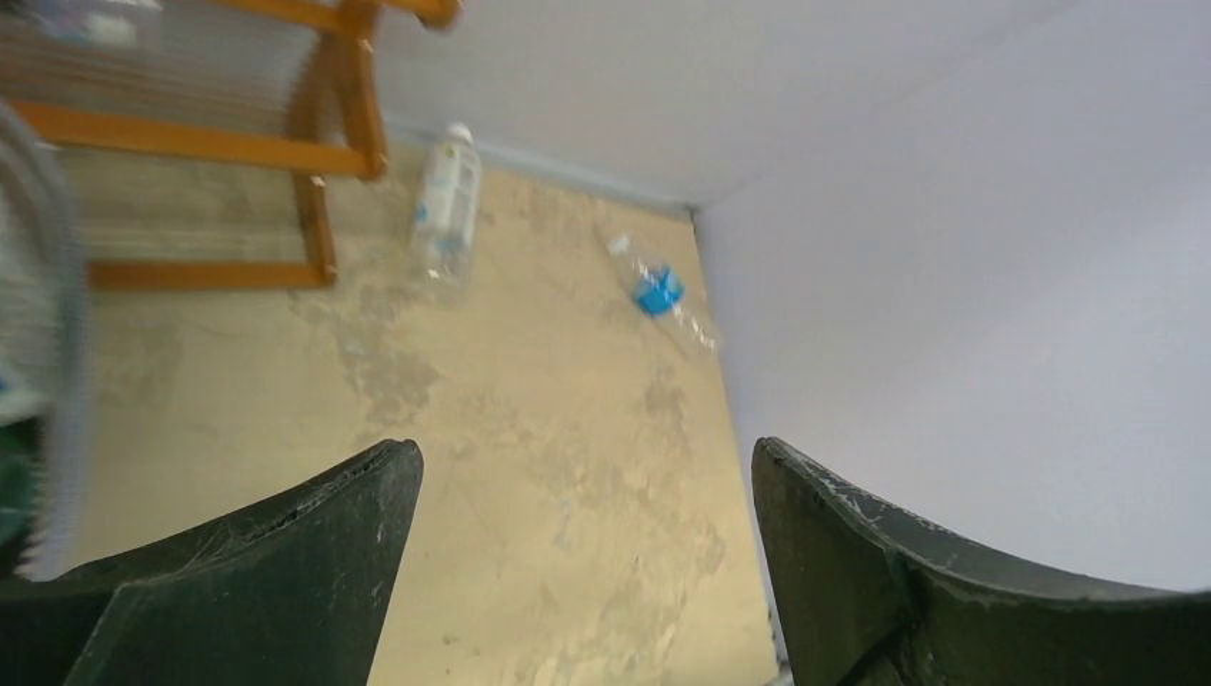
Prompt: From the gripper camera's point of view, where exactly is the bottle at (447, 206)? Please answer with x, y, z in cm using the axes x right, y down, z forward.
Response: (-17.0, -14.6, 62.9)

Prompt: Give the label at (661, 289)'s coordinates in the camera frame, in cm, with axes x right, y down, z forward.
Response: (6.6, -8.2, 84.4)

